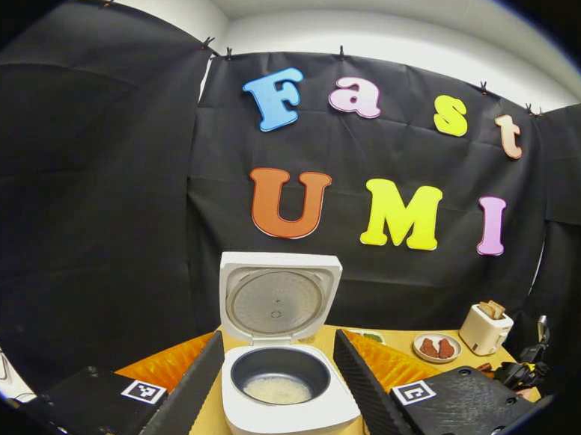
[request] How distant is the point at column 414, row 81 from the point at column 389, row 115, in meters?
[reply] about 0.25 meters
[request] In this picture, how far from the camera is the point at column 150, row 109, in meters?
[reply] about 0.66 meters
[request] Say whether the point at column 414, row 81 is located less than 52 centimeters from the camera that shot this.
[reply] no
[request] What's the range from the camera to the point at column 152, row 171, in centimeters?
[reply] about 73 centimeters
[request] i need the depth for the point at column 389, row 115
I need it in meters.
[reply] about 0.84 meters
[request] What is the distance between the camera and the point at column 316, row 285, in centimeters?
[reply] about 44 centimeters
